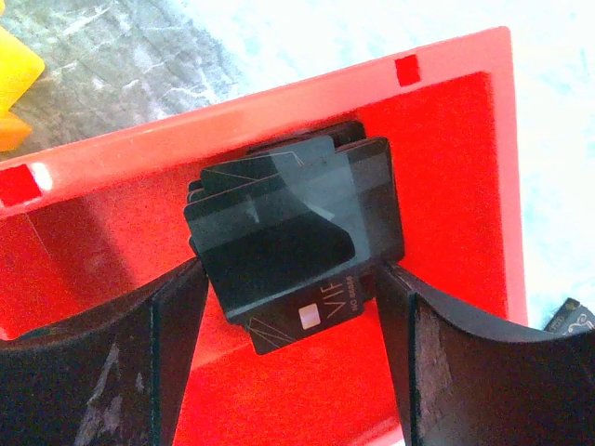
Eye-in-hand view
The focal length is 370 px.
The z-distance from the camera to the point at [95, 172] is 7 cm.
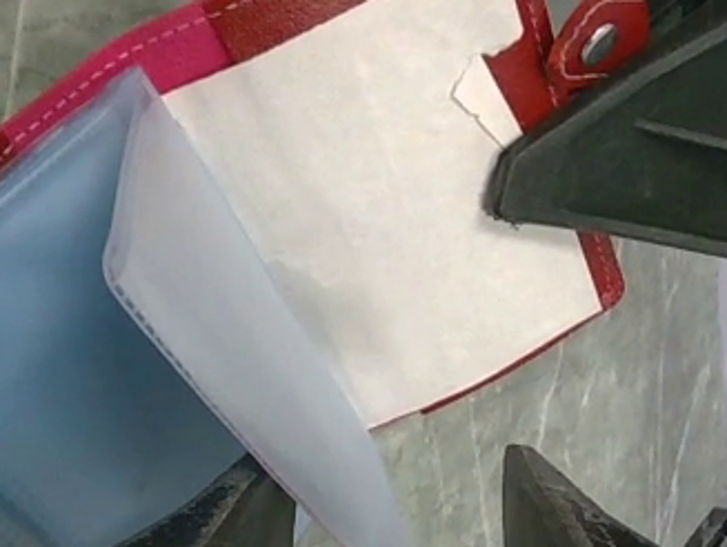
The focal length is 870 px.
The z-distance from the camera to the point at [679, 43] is 18 cm.
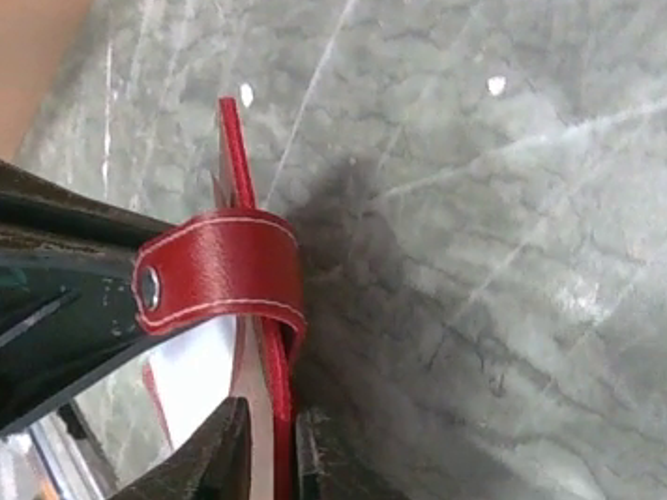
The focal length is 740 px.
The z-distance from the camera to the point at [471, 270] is 16 cm.
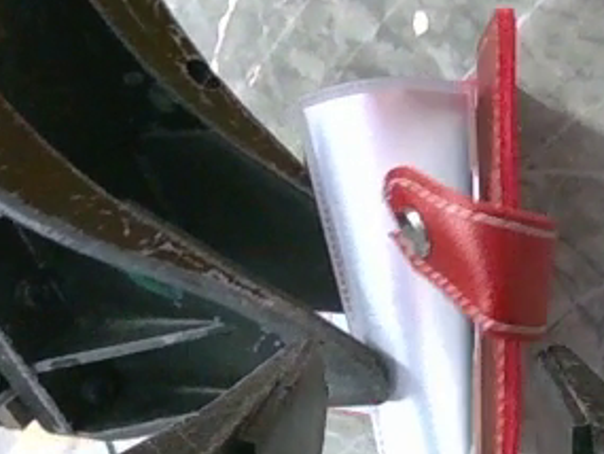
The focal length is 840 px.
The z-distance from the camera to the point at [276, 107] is 33 cm.
